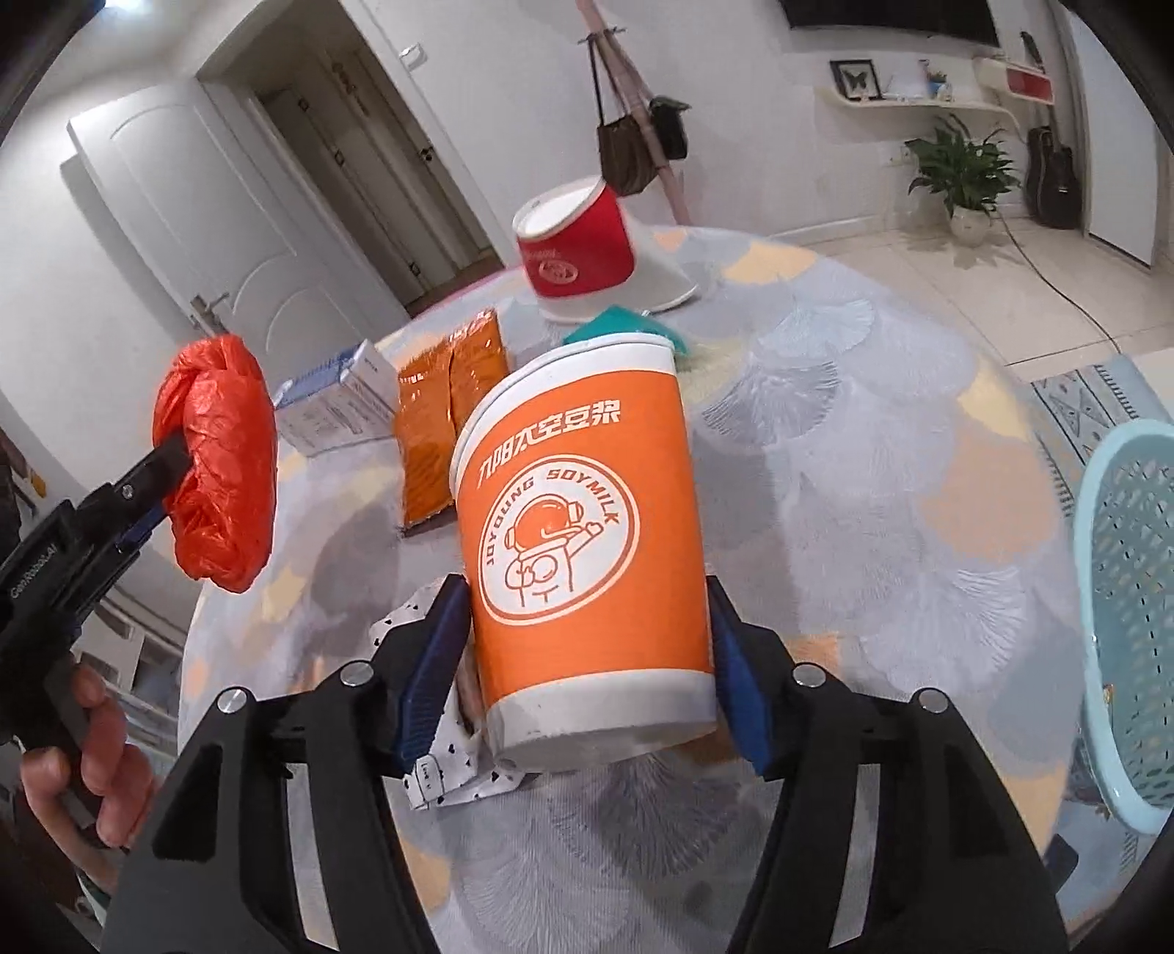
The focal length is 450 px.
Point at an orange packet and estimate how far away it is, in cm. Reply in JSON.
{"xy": [448, 412], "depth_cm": 20.8}
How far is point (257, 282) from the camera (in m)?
1.273
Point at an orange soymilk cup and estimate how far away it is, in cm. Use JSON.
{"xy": [588, 558], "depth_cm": 9.3}
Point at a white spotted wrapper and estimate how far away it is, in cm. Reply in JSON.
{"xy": [456, 764], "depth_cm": 12.3}
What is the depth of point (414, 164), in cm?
250.4
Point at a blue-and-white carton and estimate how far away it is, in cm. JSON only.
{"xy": [334, 401], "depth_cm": 25.5}
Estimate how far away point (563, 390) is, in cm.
11.4
